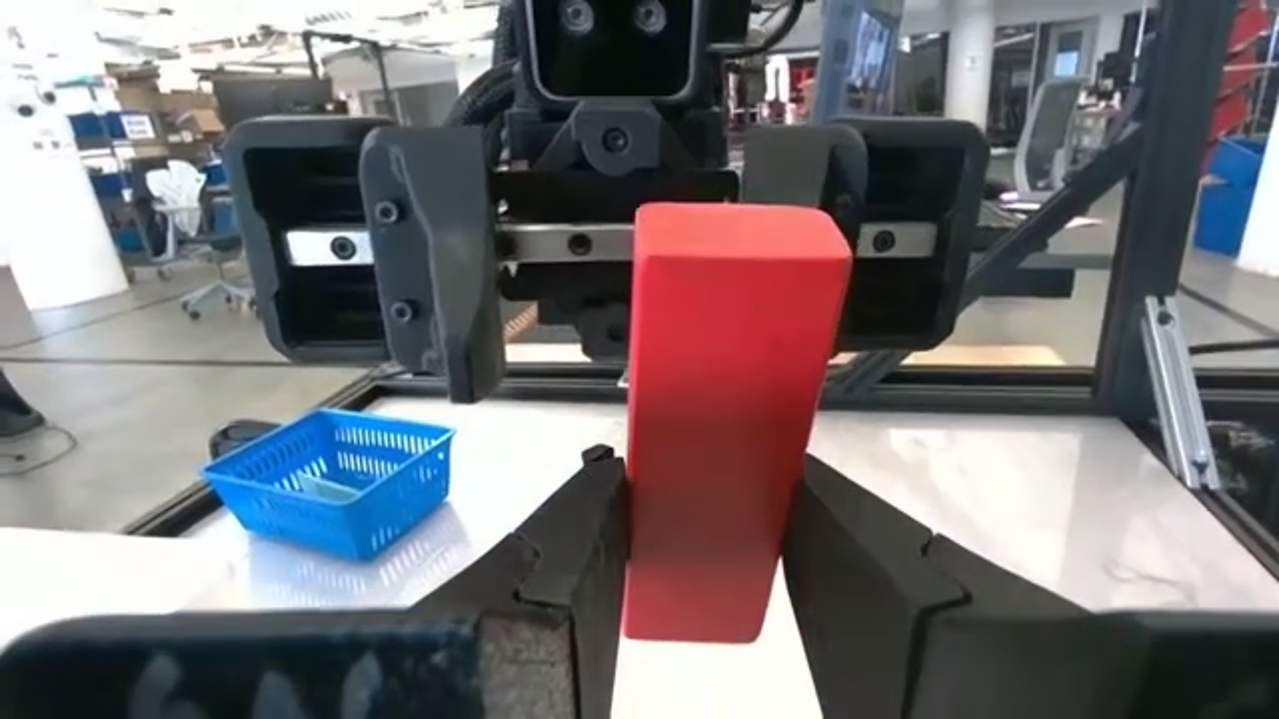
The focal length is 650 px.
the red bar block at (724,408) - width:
27 millimetres
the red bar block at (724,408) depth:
93 millimetres
